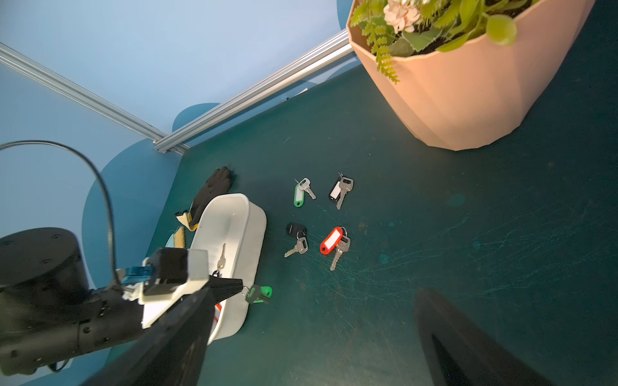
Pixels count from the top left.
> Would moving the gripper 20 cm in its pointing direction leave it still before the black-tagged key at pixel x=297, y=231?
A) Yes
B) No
A
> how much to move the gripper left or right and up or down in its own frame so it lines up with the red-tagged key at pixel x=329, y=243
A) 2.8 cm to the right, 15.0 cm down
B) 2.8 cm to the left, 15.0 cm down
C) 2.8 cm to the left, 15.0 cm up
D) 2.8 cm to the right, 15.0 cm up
A
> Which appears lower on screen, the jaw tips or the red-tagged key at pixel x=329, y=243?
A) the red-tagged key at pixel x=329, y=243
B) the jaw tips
B
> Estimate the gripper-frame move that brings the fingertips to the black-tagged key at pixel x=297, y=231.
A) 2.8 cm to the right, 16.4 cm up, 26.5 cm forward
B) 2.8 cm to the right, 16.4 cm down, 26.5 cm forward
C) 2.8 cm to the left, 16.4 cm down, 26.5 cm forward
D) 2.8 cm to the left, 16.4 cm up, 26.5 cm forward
C
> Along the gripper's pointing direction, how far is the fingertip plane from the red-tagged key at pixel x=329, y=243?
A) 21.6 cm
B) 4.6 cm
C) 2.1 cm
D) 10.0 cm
A
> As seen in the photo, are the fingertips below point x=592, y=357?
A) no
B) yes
A
